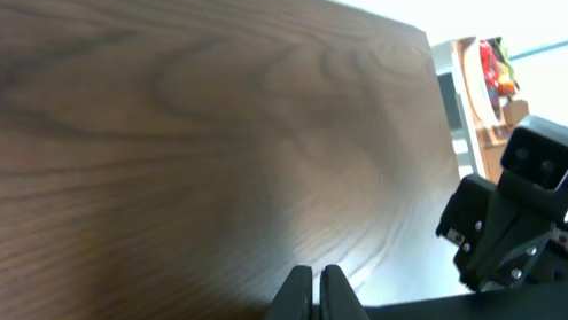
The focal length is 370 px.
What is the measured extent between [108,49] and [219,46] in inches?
3.91

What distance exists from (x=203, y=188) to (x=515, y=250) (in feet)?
0.726

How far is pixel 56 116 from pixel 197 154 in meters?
0.095

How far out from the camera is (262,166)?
1.098 ft

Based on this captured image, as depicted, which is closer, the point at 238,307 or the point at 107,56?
the point at 107,56

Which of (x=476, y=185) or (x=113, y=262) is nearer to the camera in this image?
(x=113, y=262)

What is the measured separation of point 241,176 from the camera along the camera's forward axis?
12.29 inches

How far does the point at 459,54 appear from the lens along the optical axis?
1135mm

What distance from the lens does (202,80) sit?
29.6 centimetres

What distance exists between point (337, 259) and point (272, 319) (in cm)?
35.6

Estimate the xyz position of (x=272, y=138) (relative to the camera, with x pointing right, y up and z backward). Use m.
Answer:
(-0.010, 0.021, -0.353)

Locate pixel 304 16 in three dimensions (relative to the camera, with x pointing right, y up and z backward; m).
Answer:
(0.025, 0.170, -0.437)

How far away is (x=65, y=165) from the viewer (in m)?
0.210

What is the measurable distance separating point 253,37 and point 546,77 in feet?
7.800

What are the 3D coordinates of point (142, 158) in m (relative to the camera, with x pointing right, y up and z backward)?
(-0.090, 0.001, -0.246)

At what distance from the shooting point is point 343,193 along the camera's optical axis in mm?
440

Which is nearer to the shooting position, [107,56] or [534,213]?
[107,56]

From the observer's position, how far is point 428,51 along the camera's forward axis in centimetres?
86.8

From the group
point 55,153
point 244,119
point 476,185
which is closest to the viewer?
point 55,153

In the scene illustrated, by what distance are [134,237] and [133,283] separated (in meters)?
0.027

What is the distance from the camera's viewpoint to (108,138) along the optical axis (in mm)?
230

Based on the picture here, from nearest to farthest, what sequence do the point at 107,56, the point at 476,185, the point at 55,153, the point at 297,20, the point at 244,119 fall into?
1. the point at 55,153
2. the point at 107,56
3. the point at 476,185
4. the point at 244,119
5. the point at 297,20

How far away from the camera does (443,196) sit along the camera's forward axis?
76.4 centimetres
